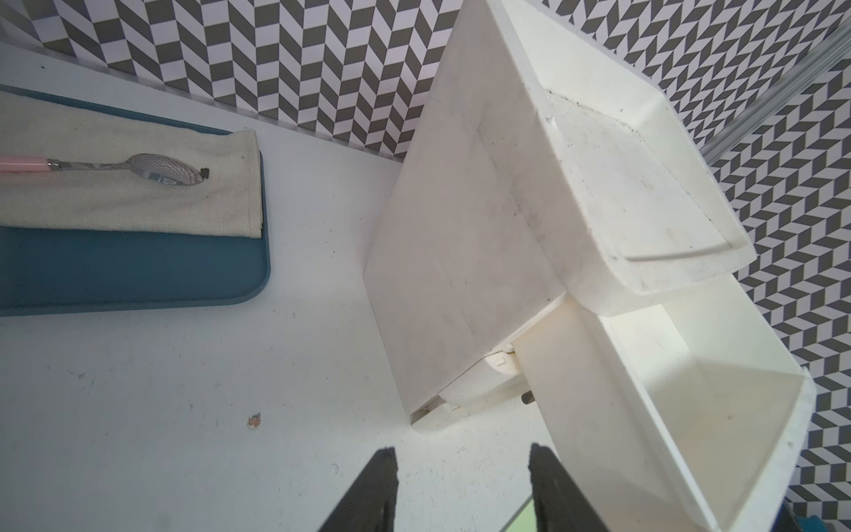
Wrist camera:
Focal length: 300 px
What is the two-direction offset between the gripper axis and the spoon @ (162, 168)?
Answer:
To line the gripper up with the spoon @ (162, 168) in its own frame, it should move 29.5 centimetres to the left and 4.9 centimetres up.
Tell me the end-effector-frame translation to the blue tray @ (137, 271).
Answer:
It's 27.7 centimetres to the left, 2.3 centimetres down and 17.8 centimetres forward.
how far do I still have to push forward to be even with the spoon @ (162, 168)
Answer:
26.0 centimetres from the fingertips.
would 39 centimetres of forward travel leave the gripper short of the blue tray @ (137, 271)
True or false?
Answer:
False.
